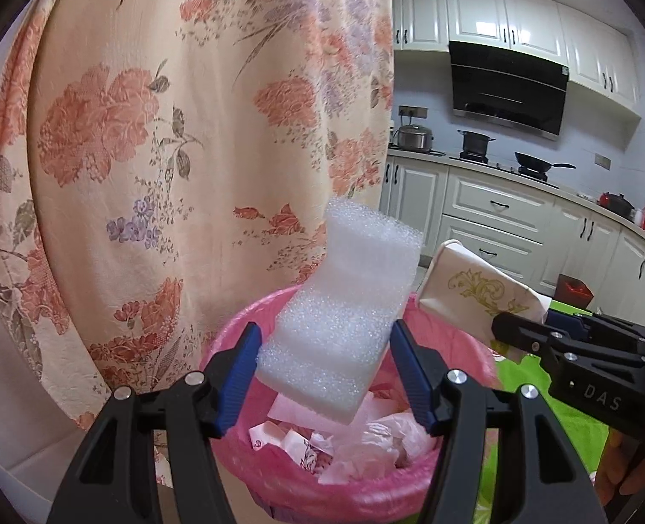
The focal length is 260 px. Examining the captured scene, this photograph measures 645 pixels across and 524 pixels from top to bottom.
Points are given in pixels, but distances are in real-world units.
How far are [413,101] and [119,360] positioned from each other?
2.402 m

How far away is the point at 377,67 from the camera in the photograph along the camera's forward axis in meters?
0.453

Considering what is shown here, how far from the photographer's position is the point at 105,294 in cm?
15.8

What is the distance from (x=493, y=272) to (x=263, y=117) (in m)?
0.283

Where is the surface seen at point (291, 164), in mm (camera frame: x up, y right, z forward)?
(120, -38, 309)

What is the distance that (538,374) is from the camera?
231 millimetres

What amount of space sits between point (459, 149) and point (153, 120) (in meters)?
2.163

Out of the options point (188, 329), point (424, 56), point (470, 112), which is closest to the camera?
point (188, 329)

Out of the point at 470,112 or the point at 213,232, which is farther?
the point at 470,112

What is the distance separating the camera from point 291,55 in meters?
0.244

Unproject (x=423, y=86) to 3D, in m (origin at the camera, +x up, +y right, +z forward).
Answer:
(1.466, 0.839, 1.727)

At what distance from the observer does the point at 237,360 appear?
87 millimetres

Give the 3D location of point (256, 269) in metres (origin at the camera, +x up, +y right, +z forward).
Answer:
(-0.010, -0.090, 0.355)

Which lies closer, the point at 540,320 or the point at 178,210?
the point at 540,320

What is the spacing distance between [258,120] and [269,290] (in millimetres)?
235

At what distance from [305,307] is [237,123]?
0.243 m

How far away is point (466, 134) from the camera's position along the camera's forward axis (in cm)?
146.4

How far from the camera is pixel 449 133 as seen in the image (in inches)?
69.38

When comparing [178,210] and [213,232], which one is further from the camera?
[213,232]

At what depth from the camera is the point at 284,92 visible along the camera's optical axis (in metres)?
0.263

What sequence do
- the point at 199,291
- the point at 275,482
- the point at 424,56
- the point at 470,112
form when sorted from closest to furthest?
1. the point at 275,482
2. the point at 199,291
3. the point at 424,56
4. the point at 470,112

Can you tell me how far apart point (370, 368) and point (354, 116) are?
45.1cm

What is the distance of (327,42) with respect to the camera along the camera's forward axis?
30.6cm
